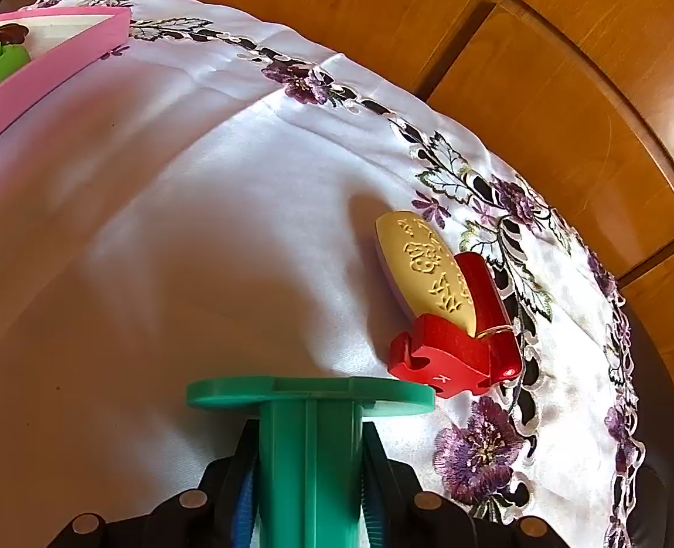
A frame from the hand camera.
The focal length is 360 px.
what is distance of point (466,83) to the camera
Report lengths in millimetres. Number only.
354
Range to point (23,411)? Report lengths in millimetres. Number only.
78
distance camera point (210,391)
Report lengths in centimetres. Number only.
8.9
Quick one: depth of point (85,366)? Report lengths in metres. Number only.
0.097
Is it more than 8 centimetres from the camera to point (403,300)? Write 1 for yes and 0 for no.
1
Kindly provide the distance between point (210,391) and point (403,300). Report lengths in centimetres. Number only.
9.6
